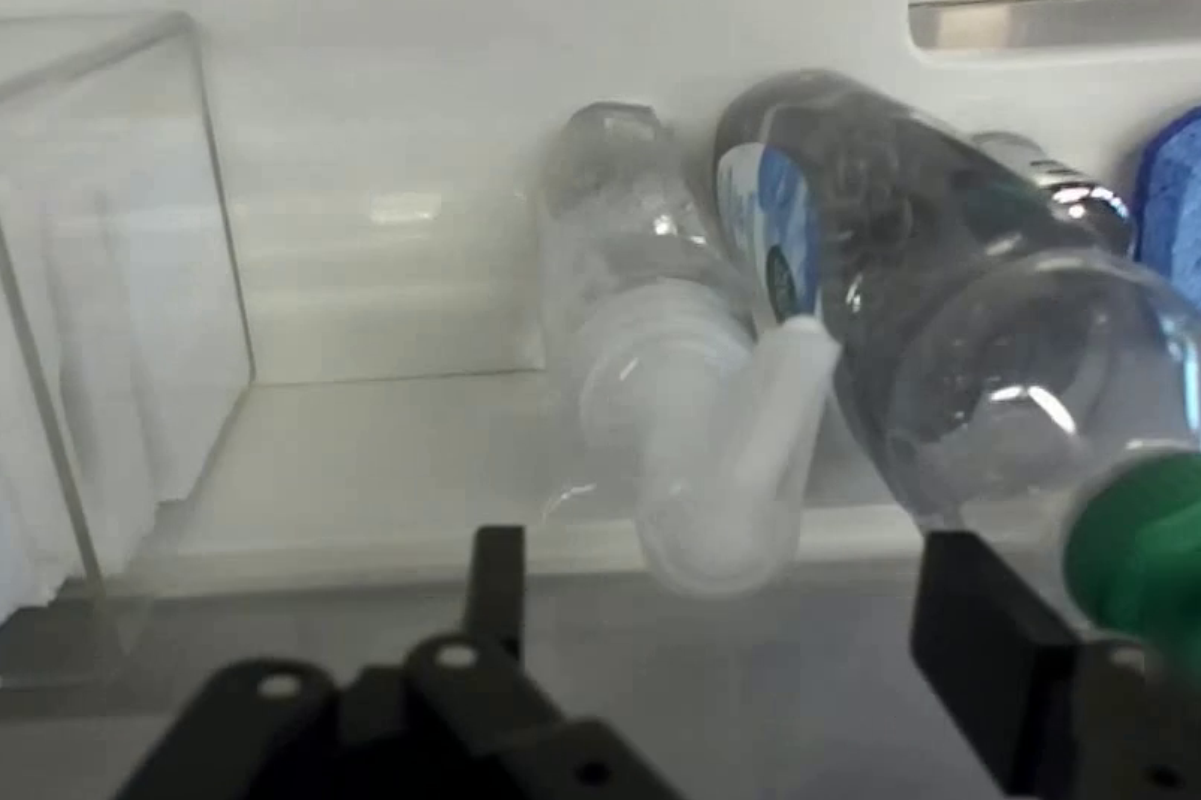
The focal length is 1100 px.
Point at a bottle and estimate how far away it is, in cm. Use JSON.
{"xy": [1034, 379], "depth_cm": 17.0}
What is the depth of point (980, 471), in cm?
17.4
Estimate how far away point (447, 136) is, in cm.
32.5
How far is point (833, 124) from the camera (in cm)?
25.4
